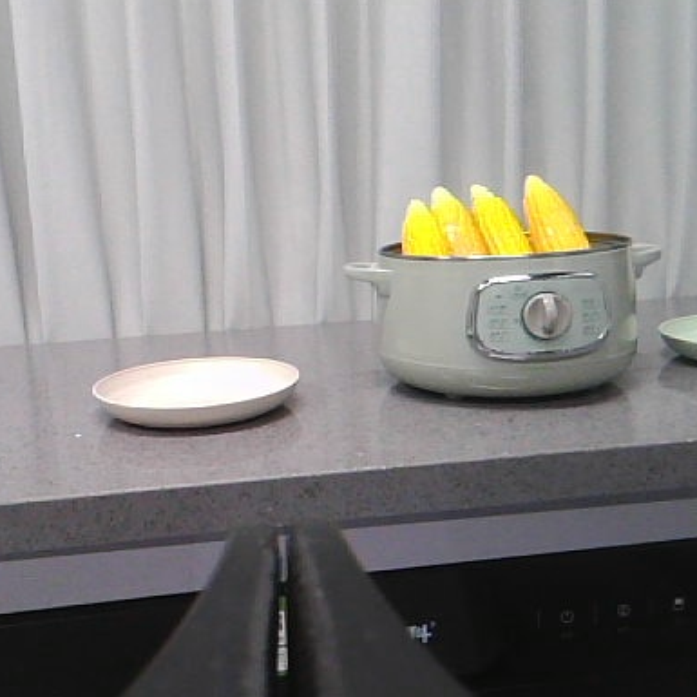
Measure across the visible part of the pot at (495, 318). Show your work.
Real size ≈ 22.4 cm
Endpoints: (380, 325), (635, 311)
Size in the image = √((635 − 380)² + (325 − 311)²) = 255 px
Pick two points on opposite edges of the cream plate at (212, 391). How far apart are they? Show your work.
Real size ≈ 18.9 cm
Endpoints: (93, 391), (290, 391)
Size in the image = 290 − 93 = 197 px
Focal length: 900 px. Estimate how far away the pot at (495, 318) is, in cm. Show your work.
Distance = focal length × real size / size in the image = 900 × 22.4 / 255 = 79.1 cm
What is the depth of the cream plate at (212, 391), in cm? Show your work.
Distance = focal length × real size / size in the image = 900 × 18.9 / 197 = 86.3 cm
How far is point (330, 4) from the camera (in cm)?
117.5
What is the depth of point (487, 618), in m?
0.707
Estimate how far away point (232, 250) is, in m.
1.236
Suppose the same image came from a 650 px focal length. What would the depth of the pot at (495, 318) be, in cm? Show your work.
Distance = focal length × real size / size in the image = 650 × 22.4 / 255 = 57.1 cm
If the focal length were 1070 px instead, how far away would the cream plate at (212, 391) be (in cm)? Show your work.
Distance = focal length × real size / size in the image = 1070 × 18.9 / 197 = 102.7 cm
